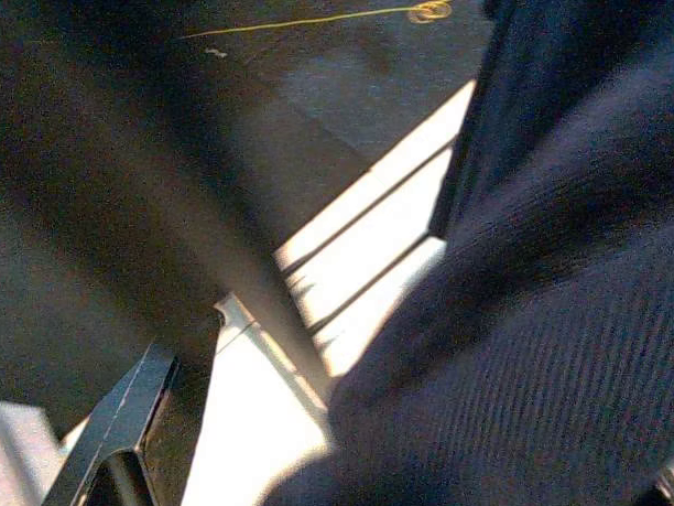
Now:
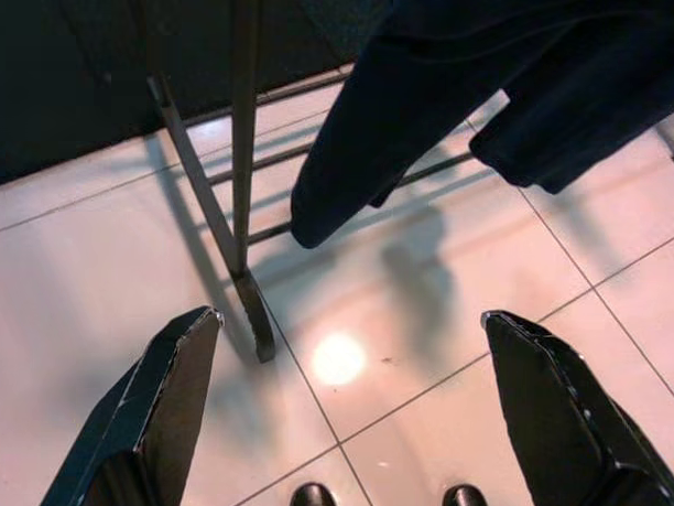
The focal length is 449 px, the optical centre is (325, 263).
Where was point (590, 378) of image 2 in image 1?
on the gripper
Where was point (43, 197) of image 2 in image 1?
hidden
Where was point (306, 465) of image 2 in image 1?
out of view
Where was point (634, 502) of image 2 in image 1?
on the gripper
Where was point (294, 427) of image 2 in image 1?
out of view
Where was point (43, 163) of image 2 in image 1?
hidden
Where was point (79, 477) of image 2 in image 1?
on the gripper
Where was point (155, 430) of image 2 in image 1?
on the gripper
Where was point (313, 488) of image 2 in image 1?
out of view
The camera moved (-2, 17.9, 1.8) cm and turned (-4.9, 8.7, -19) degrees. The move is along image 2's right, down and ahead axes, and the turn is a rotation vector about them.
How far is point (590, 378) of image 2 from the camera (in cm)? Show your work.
In image 1: it moves with the camera, so can't triangulate
Depth: about 7.8 cm
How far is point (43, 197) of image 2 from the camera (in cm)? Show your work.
In image 1: hidden, so can't triangulate
Depth: about 80.5 cm
